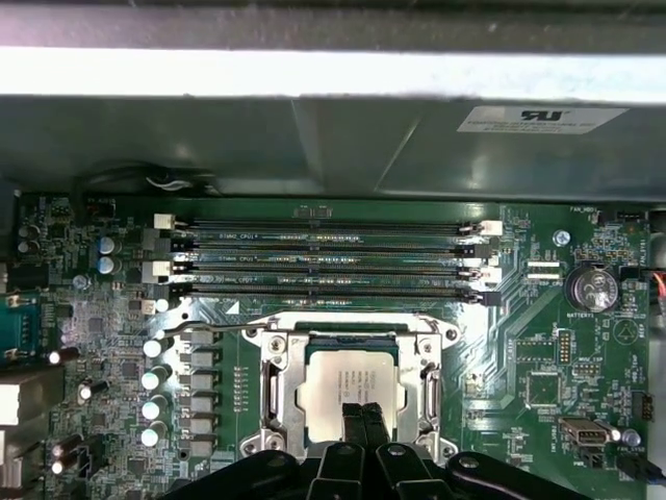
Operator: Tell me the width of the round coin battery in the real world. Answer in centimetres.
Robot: 2.3
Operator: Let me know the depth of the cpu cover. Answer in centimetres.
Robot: 19.0
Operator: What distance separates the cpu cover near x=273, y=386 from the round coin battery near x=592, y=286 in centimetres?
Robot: 15.5
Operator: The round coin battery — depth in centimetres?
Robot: 19.0
